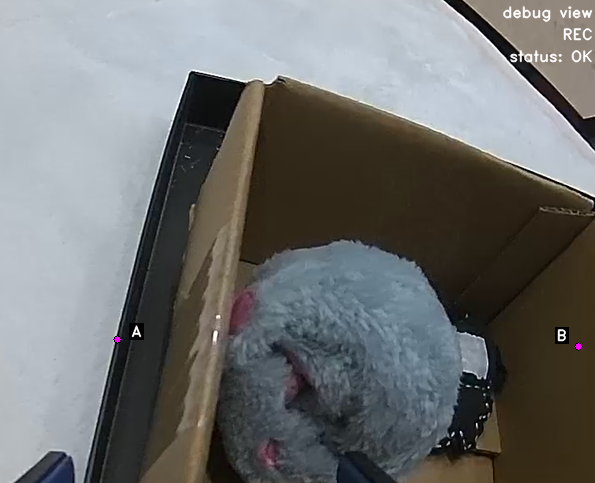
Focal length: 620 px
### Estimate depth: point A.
Point A sits about 8.7 inches away.

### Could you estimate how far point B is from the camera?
8.9 inches from the camera.

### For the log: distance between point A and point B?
Somewhere around 7.1 inches.

